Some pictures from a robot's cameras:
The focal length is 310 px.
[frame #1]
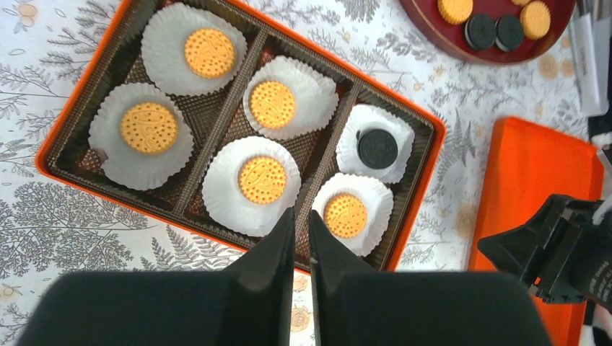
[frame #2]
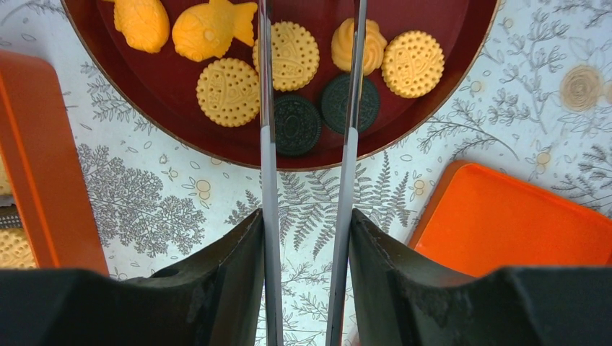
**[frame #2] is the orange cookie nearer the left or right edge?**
Right.

